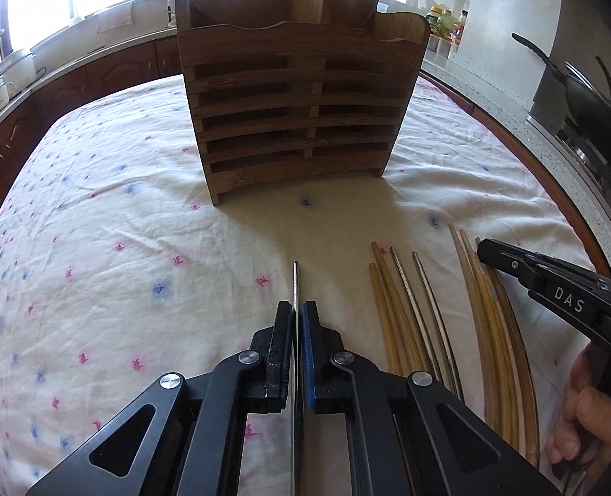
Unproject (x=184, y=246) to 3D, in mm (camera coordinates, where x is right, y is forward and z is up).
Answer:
(-72, 141, 1)

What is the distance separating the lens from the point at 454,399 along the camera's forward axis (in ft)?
0.176

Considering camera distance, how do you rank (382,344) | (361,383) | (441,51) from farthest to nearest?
(441,51), (382,344), (361,383)

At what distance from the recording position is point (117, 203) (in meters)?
0.154

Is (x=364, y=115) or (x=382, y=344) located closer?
(x=382, y=344)

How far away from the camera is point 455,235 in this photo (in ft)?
0.565

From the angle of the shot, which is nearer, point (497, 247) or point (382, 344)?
point (382, 344)

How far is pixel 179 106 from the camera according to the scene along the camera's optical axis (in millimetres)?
250

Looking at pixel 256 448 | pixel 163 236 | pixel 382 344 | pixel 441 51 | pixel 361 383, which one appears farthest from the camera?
pixel 441 51

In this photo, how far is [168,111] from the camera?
241mm

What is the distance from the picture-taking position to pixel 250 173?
156mm

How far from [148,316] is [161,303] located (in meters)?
0.011

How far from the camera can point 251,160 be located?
0.493ft

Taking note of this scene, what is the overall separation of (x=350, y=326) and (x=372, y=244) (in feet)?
0.182

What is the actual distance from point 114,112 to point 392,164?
371mm

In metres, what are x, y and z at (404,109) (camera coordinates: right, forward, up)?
(0.071, 0.151, 0.097)

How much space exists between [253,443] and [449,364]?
109mm

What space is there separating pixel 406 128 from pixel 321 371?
11.37 inches

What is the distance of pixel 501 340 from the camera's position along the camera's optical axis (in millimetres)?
123

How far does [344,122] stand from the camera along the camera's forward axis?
147 mm

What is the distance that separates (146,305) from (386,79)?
0.633 ft

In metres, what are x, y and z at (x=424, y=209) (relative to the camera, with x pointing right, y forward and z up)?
(0.093, 0.183, 0.030)

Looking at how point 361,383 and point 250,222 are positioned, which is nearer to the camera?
point 361,383
